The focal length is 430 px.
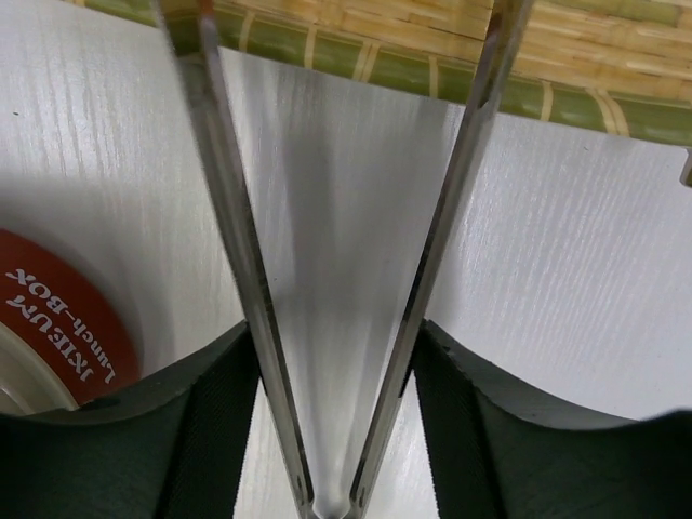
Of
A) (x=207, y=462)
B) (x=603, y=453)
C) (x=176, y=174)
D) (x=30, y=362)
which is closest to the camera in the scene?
(x=603, y=453)

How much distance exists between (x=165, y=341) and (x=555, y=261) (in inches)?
5.47

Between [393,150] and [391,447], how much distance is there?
11.9 centimetres

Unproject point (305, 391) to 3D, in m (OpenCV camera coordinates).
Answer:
(-0.016, 0.049, 0.163)

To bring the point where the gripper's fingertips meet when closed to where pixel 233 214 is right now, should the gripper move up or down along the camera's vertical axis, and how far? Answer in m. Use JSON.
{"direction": "up", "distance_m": 0.035}

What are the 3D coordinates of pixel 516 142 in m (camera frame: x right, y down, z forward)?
(0.050, -0.035, 0.123)

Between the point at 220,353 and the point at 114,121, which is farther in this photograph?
the point at 114,121

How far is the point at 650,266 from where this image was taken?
0.14 m

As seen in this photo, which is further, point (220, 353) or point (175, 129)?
point (175, 129)

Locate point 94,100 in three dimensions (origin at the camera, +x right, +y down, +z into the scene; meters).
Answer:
(-0.073, -0.047, 0.122)

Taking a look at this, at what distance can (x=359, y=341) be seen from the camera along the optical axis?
0.501 ft

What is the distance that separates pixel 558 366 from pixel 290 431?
0.10 m

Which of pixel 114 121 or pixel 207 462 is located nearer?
pixel 207 462

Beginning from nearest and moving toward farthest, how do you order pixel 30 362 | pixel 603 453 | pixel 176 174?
pixel 603 453 < pixel 30 362 < pixel 176 174

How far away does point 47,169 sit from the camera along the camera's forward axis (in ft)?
0.43

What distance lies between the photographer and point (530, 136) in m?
0.12

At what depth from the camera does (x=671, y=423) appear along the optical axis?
0.121 feet

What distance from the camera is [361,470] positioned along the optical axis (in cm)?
17.9

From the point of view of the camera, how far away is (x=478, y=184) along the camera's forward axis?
5.06 inches

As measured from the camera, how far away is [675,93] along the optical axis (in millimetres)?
101

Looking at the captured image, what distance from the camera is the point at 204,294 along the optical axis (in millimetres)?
147

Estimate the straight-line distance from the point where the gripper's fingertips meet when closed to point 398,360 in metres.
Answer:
0.03

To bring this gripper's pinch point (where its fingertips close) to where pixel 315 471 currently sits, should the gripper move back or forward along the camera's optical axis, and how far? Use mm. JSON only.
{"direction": "forward", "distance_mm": 31}

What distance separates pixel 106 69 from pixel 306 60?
0.193ft

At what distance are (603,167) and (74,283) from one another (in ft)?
0.55

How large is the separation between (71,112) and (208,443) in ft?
0.34

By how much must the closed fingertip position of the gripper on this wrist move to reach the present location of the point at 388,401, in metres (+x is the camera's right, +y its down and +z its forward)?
(0.020, 0.033, 0.014)
